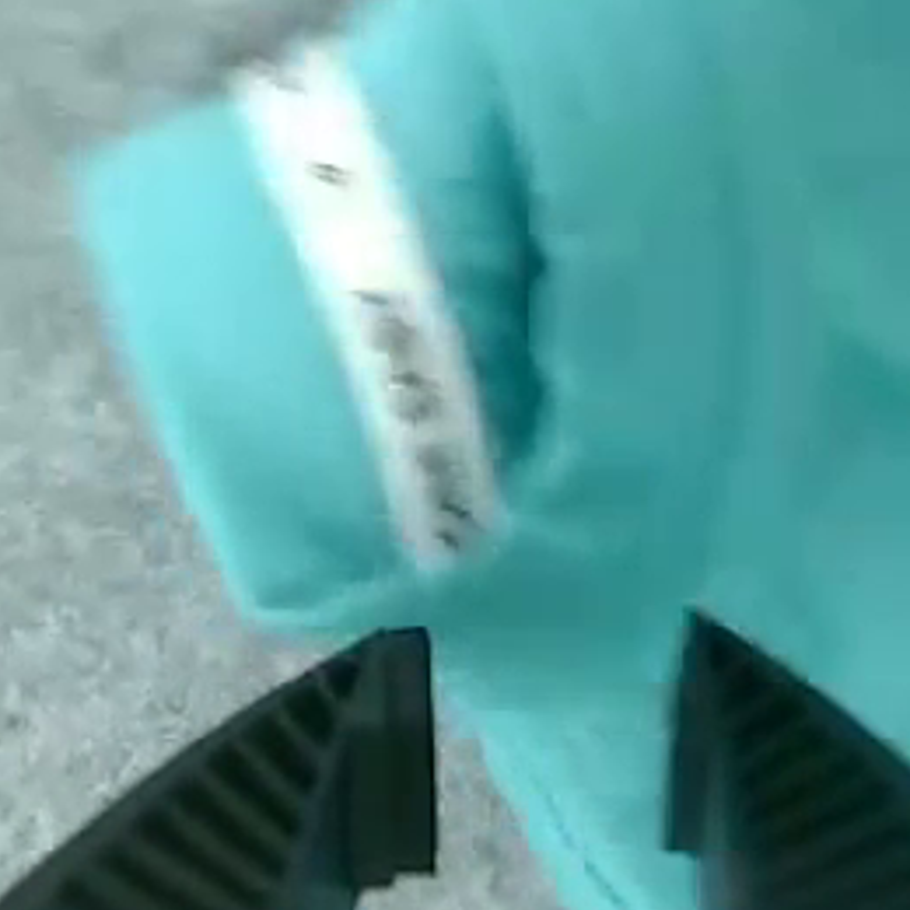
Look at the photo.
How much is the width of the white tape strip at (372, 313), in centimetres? ~1.1 centimetres.
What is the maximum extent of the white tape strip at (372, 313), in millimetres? ~51 millimetres.
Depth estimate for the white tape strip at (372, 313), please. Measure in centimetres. ~14.7 centimetres.
